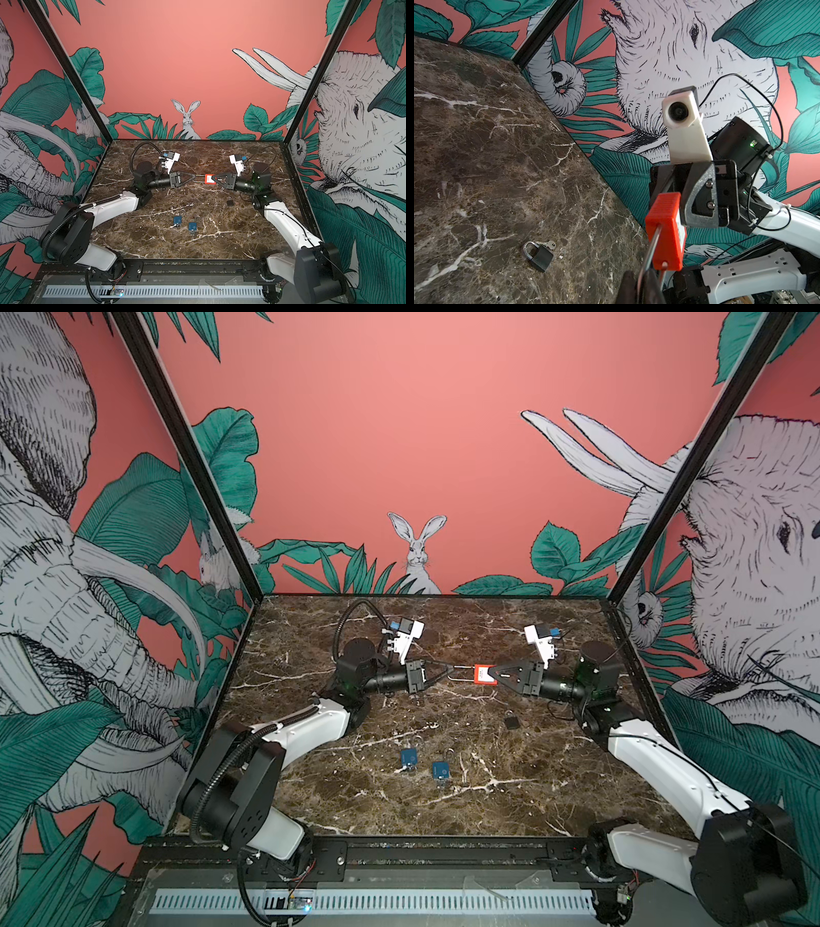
Q1. Which way is the black padlock seen at (540, 256), left or right of the gripper jaws?
A1. Left

Q2. What is the projected distance from the fingertips to the black padlock seen at (540, 256) along the approach direction (millimetres)? No need to be exact.
A2. 166 mm

